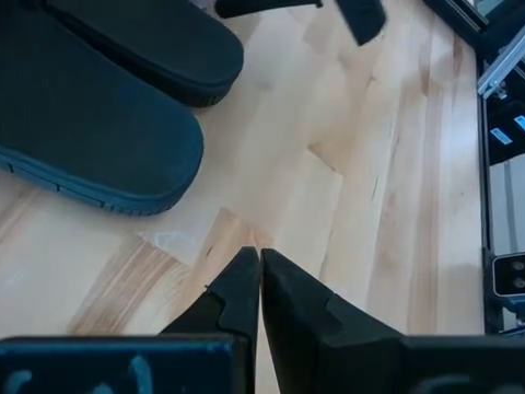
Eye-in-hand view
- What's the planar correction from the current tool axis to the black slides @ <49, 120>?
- 103 mm left, then 32 mm up.
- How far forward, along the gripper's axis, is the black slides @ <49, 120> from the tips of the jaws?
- Roughly 89 mm.
